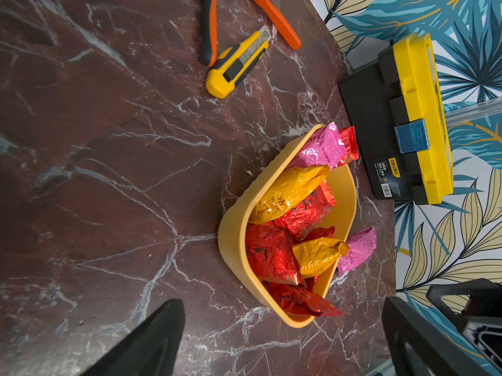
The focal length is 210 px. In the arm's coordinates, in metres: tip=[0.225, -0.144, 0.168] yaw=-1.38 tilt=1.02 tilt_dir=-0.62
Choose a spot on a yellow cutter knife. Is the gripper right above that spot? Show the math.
Yellow cutter knife: at (238, 58)
Going straight down, the gripper lands at: (154, 264)
Offset right in the picture ≈ 0.070 m
Offset up in the picture ≈ 0.230 m
Picture right, in the arm's axes = (cos(yaw), sin(yaw)) = (cos(-1.38), sin(-1.38)) = (0.190, -0.982)
Picture up, in the arm's axes = (-sin(yaw), cos(yaw)) = (0.982, 0.190)
Move = offset right · picture right + offset up · picture up = 0.070 · (0.190, -0.982) + 0.230 · (0.982, 0.190) = (0.239, -0.025) m
Goal = tip + move = (0.225, -0.144) + (0.239, -0.025) = (0.464, -0.169) m
Distance to move = √(0.239² + (-0.025)²) = 0.240 m
Lined up (within 0.02 m)? 0.240 ≥ 0.02, so no
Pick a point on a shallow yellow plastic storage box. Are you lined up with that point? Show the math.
Shallow yellow plastic storage box: at (232, 227)
Going straight down, the gripper lands at: (154, 264)
Offset right in the picture ≈ 0.051 m
Offset up in the picture ≈ 0.031 m
Picture right, in the arm's axes = (cos(yaw), sin(yaw)) = (cos(-1.38), sin(-1.38)) = (0.190, -0.982)
Picture up, in the arm's axes = (-sin(yaw), cos(yaw)) = (0.982, 0.190)
Move = offset right · picture right + offset up · picture up = 0.051 · (0.190, -0.982) + 0.031 · (0.982, 0.190) = (0.040, -0.044) m
Goal = tip + move = (0.225, -0.144) + (0.040, -0.044) = (0.265, -0.188) m
Distance to move = √(0.040² + (-0.044)²) = 0.059 m
Lined up (within 0.02 m)? 0.059 ≥ 0.02, so no
